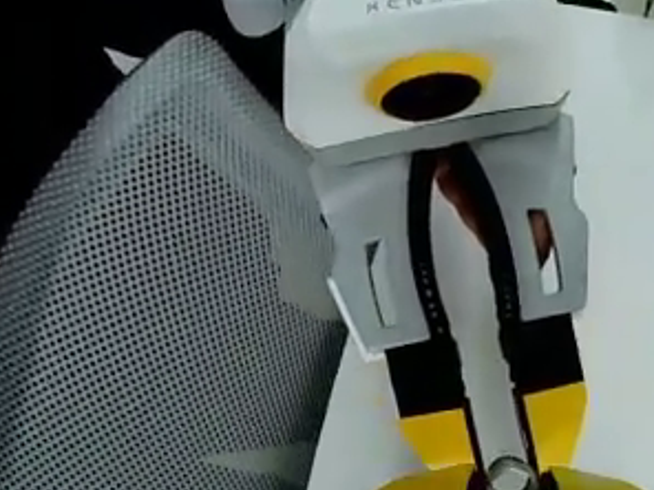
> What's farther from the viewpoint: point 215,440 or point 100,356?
point 215,440
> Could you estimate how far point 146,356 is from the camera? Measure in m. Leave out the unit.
0.209
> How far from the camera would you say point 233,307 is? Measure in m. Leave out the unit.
0.242
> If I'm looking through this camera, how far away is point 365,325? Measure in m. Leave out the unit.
0.145
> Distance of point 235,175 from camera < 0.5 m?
yes
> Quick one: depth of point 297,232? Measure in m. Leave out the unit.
0.268
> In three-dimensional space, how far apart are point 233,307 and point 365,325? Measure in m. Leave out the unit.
0.116
